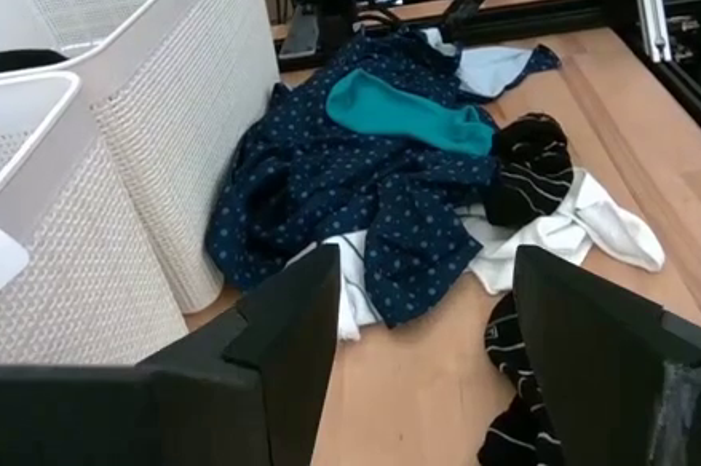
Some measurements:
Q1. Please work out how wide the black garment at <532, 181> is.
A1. 6.4 cm

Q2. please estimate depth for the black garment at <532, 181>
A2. 44.3 cm

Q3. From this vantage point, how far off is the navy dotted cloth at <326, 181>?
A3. 50.2 cm

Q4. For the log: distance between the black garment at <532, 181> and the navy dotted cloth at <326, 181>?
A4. 19.1 cm

